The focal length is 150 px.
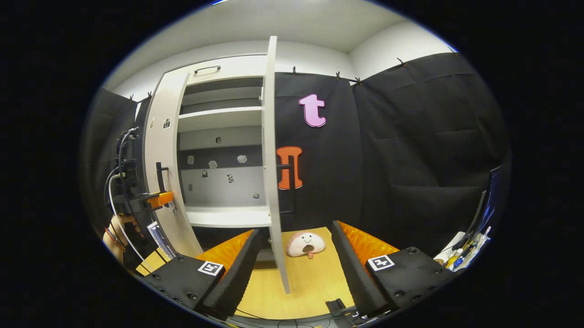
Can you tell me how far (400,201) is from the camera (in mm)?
415

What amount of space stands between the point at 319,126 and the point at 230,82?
34.5 cm

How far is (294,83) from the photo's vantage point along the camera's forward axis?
46.0 centimetres

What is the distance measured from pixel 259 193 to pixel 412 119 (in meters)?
0.570

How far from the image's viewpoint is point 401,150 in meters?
0.404

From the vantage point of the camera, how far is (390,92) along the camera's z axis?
1.263ft

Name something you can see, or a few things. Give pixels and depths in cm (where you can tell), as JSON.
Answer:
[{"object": "pink plush toy", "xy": [305, 243], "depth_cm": 35.1}, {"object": "wooden floor", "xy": [315, 282]}]

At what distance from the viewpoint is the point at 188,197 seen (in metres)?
0.359

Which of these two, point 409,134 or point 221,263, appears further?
point 409,134

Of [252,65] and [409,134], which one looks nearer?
[252,65]

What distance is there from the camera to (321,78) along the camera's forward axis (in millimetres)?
489

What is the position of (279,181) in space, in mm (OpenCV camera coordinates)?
(-45, 55, 484)

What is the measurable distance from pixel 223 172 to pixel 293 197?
0.245 meters

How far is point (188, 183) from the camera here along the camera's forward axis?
35.6 centimetres

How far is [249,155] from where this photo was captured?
40.9cm

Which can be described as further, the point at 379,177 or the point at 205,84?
the point at 379,177

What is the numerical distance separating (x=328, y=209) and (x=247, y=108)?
18.73 inches

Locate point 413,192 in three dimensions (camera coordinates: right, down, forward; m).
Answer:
(0.412, 0.096, 0.367)
